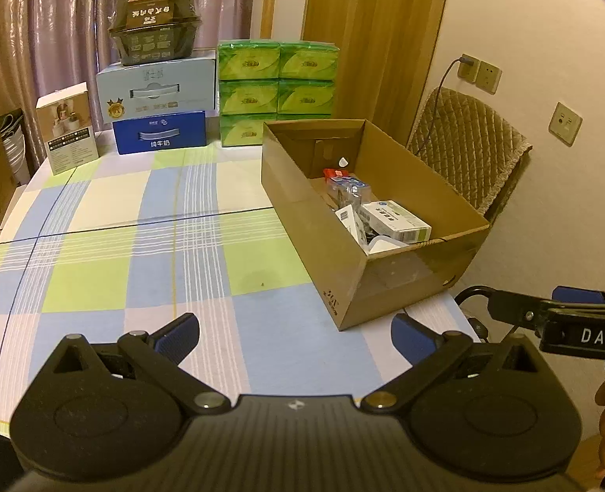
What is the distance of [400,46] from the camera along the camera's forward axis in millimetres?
778

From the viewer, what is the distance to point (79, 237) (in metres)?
0.397

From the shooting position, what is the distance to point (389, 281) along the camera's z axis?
306mm

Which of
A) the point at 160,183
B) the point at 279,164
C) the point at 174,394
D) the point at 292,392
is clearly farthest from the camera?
the point at 160,183

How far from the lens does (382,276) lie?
0.947ft

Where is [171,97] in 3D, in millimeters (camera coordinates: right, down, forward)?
(-285, -326, 535)

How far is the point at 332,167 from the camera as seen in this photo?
0.588 m

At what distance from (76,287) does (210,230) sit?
0.237 meters

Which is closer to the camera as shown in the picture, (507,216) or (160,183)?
(160,183)

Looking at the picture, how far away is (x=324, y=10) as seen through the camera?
0.635m

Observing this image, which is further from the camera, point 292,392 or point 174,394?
point 292,392

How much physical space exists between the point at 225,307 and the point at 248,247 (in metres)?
0.113

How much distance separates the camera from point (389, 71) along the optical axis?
0.839 meters

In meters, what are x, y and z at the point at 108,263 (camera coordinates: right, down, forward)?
(-0.293, 0.026, 0.373)

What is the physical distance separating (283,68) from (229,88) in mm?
125

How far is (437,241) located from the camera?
0.952 feet

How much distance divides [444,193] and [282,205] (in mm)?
252

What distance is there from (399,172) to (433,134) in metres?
0.529

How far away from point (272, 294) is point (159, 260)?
0.577 feet

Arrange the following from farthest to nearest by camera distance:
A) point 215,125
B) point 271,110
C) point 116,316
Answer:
1. point 215,125
2. point 271,110
3. point 116,316

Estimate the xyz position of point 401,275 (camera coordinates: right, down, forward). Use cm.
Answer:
(10.8, 3.2, 30.6)

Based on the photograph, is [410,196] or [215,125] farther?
[215,125]

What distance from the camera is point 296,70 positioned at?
0.559 m
